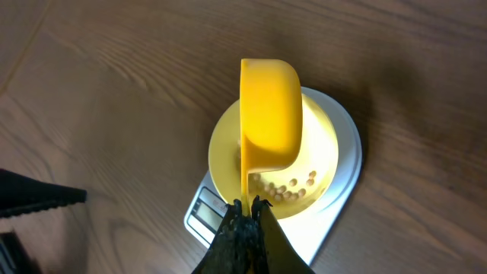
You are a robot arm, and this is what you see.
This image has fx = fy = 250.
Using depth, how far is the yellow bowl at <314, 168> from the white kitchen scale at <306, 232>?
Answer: 69mm
